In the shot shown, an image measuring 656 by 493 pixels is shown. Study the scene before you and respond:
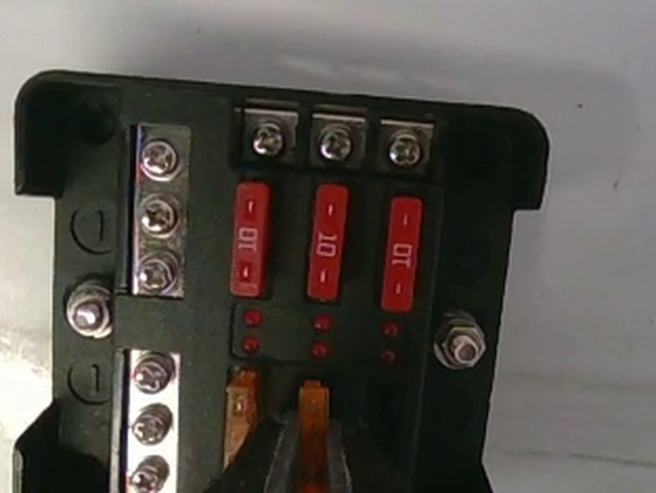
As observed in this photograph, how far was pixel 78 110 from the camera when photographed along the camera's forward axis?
148mm

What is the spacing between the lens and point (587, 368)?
0.568ft

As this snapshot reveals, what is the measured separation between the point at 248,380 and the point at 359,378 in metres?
0.020

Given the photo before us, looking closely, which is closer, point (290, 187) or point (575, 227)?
point (290, 187)

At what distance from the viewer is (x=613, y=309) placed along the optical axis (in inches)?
6.76

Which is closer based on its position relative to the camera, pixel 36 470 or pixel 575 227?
pixel 36 470

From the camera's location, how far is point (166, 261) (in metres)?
0.145

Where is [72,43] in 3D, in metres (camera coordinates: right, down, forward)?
(-0.051, -0.040, 0.167)

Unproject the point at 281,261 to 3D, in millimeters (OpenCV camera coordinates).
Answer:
(-8, 3, 145)

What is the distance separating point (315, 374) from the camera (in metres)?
0.147

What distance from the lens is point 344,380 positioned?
0.147 metres

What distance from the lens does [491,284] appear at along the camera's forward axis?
0.498 feet

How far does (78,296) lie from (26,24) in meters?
0.058

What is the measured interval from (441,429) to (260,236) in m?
0.051

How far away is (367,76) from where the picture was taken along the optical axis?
167mm

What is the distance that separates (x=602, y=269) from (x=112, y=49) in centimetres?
10.9

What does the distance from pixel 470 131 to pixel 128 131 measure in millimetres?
59

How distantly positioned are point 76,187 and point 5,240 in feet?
0.103

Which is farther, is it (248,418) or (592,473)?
(592,473)

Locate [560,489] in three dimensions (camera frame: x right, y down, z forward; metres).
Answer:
(0.051, 0.053, 0.176)

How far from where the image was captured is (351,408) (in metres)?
0.147
